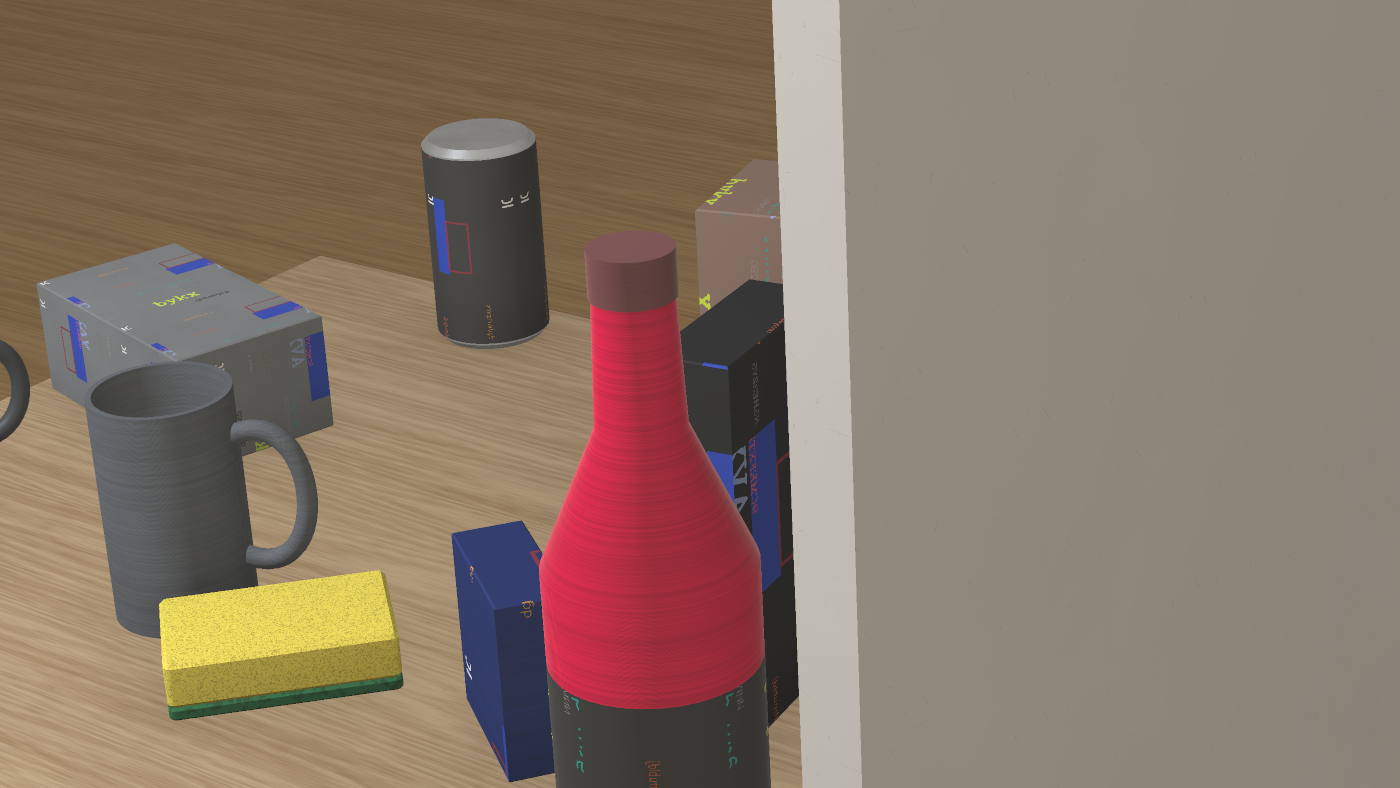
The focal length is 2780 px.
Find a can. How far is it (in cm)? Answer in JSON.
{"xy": [486, 232], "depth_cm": 158.8}
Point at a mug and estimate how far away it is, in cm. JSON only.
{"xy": [182, 487], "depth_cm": 128.2}
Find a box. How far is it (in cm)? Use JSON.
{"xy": [505, 644], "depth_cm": 115.2}
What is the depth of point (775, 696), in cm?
120.9
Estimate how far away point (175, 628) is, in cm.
126.1
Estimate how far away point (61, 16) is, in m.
4.827
